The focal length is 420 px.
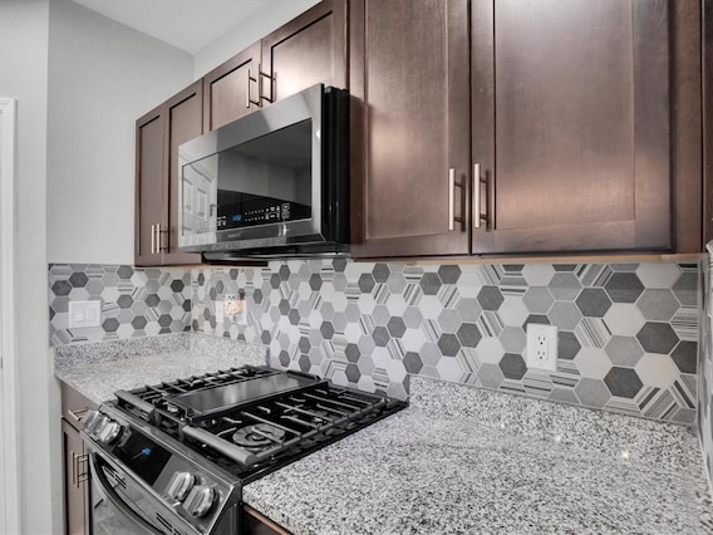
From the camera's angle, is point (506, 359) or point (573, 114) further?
point (506, 359)

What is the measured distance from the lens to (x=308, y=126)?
3.83 feet

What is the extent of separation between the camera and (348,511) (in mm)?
772

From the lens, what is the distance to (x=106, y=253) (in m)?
2.18

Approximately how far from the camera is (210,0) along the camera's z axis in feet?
6.50

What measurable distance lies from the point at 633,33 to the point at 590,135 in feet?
0.58

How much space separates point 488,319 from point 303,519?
74cm

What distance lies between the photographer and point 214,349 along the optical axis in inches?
88.1

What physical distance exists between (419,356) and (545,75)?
2.96 ft

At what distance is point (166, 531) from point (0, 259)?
1.56 metres

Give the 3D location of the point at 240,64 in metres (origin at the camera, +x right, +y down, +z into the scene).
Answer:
(-0.43, -0.75, 1.55)

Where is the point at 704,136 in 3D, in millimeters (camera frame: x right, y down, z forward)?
(564, -212, 651)

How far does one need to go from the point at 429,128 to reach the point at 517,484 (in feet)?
2.69

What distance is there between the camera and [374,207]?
1.13 metres

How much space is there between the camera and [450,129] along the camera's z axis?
96 centimetres

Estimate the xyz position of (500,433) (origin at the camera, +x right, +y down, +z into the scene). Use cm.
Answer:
(40, 46, 114)

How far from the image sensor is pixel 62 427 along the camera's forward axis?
1.99 meters

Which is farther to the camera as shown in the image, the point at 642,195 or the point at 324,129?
the point at 324,129

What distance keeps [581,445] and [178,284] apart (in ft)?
7.13

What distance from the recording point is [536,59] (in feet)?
2.72

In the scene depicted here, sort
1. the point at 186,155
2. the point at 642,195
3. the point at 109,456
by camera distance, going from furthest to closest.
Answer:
the point at 186,155 > the point at 109,456 > the point at 642,195

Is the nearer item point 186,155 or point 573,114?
point 573,114

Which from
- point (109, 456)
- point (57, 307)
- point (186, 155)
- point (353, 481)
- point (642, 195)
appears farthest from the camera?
point (57, 307)
